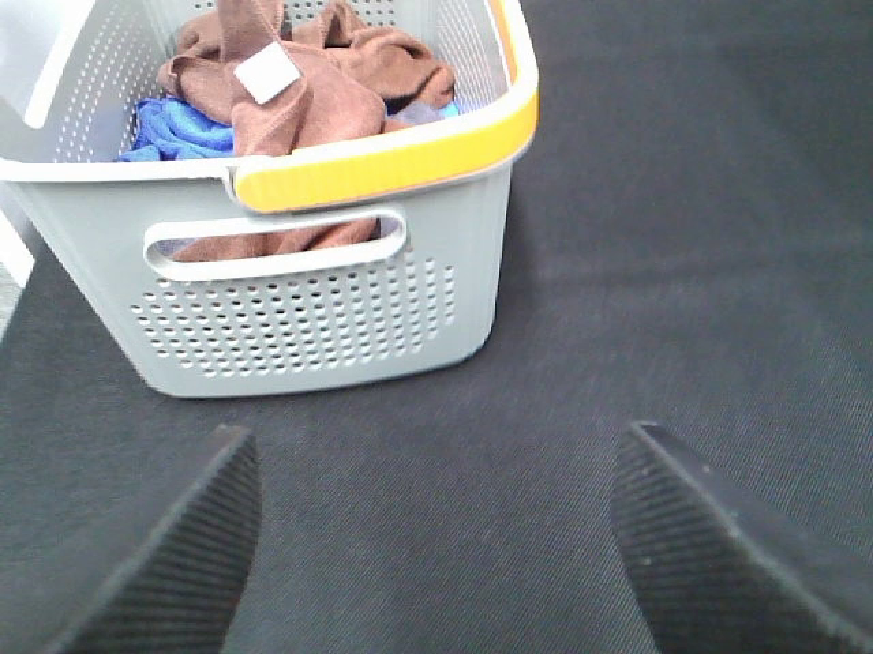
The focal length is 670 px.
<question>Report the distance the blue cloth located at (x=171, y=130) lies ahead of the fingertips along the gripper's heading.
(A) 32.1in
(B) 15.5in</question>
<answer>(B) 15.5in</answer>
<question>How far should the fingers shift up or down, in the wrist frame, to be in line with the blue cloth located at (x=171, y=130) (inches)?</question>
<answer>Up by 0.5in</answer>
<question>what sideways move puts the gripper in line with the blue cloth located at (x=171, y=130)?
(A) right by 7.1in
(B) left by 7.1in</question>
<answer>(B) left by 7.1in</answer>
